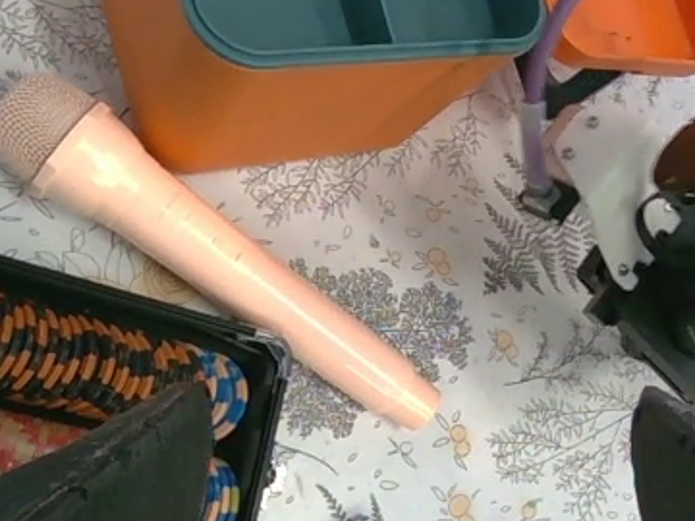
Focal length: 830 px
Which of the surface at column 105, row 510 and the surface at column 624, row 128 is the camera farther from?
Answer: surface at column 624, row 128
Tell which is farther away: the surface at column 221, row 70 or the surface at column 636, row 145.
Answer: surface at column 636, row 145
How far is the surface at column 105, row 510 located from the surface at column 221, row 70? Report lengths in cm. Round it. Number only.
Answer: 22
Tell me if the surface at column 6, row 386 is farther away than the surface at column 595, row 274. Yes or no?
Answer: No
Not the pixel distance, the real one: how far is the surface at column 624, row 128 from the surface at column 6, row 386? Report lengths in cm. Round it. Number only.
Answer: 27
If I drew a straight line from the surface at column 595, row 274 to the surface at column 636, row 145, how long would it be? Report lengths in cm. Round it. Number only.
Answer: 7
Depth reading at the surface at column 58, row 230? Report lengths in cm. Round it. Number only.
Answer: 38
